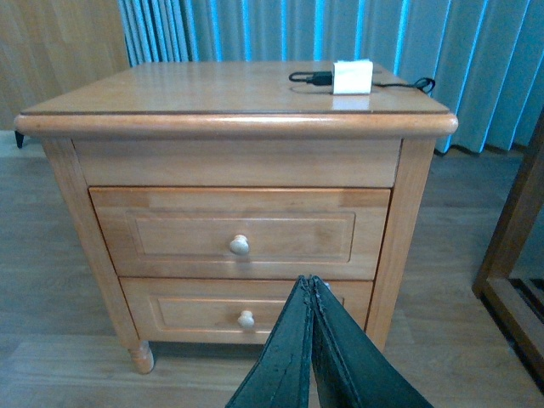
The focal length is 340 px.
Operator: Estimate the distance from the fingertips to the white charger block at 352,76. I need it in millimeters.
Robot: Roughly 375 mm
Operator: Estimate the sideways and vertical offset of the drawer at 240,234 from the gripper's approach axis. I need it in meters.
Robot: Left: 0.050 m, down: 0.179 m
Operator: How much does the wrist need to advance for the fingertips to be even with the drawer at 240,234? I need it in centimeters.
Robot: Roughly 28.8 cm
